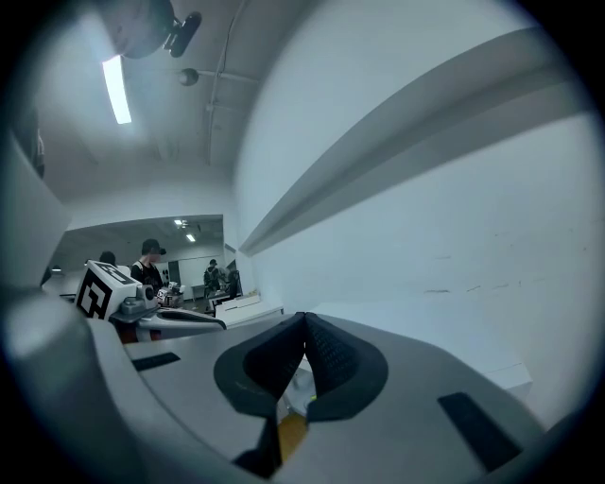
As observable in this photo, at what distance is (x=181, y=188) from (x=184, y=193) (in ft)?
0.390

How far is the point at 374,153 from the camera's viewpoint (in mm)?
431

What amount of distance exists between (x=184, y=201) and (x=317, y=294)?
8.280ft

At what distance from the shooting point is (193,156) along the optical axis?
2006mm

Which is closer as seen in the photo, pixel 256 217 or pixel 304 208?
pixel 304 208

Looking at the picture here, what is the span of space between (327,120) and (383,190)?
0.303m

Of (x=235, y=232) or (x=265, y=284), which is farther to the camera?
(x=235, y=232)

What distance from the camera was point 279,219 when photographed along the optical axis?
106.2 cm

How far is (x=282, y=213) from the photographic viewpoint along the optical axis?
0.936 m

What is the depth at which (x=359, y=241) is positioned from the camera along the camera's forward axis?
53.5 cm

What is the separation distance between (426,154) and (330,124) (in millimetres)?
311

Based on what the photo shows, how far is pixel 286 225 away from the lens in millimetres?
1020

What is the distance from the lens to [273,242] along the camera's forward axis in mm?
1254

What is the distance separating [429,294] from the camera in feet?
1.035

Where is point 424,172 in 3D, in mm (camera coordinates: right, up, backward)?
(347, 197, -313)

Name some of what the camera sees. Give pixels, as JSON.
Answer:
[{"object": "ceiling strip lamp", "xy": [115, 89]}]

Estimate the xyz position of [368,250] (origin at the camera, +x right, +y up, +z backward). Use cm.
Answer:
(24.0, -3.4, -50.6)

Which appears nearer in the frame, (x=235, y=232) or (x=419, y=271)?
(x=419, y=271)
